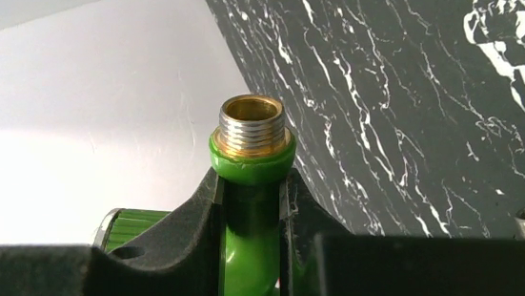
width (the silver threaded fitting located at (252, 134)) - 21 millimeters
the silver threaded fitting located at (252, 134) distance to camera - 129 millimeters
